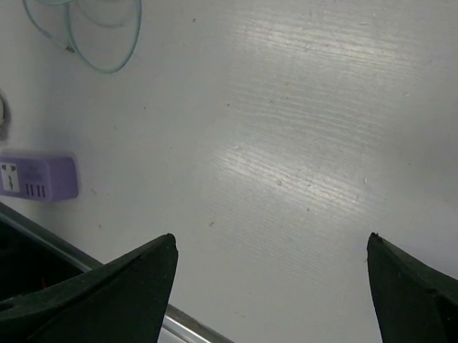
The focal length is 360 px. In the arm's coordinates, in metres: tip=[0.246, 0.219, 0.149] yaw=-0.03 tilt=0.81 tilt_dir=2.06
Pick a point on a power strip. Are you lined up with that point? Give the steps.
Power strip: at (37, 177)
Going straight down, the gripper lands at: (364, 191)
Error right in the picture ≈ -0.358 m
Error up in the picture ≈ -0.007 m, ignoring height (the point only appears above the landing spot because of the viewpoint)
Picture right, in the arm's axes = (cos(yaw), sin(yaw)) = (cos(-0.03), sin(-0.03)) = (1.000, -0.030)
Picture up, in the arm's axes = (-sin(yaw), cos(yaw)) = (0.030, 1.000)
Move = error right · picture right + error up · picture up = -0.358 · (1.000, -0.030) + (-0.007) · (0.030, 1.000) = (-0.358, 0.004) m
Goal = tip + move = (0.246, 0.219) + (-0.358, 0.004) = (-0.112, 0.223) m
Length of the move = √((-0.358)² + 0.004²) = 0.358 m
Lined up (within 0.02 m)? 0.358 ≥ 0.02, so no
